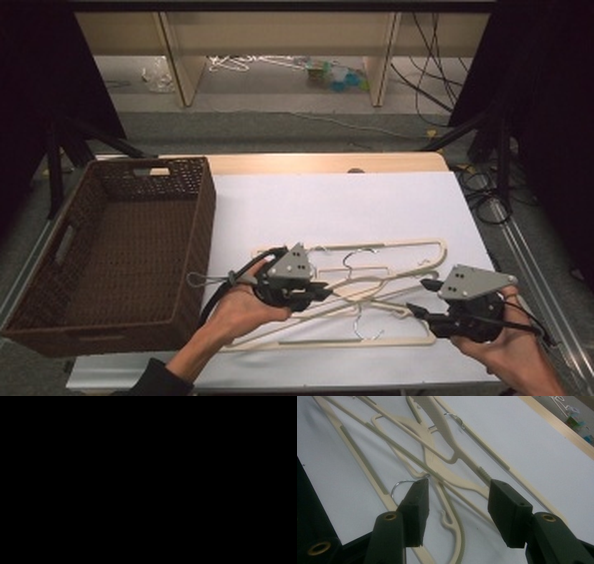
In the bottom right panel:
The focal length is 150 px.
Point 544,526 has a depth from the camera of 6.2 centimeters.
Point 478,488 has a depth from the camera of 24.9 centimeters.
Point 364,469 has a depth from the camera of 22.8 centimeters.
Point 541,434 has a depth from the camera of 35.6 centimeters.
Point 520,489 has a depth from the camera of 26.9 centimeters.
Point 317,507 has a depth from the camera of 19.3 centimeters.
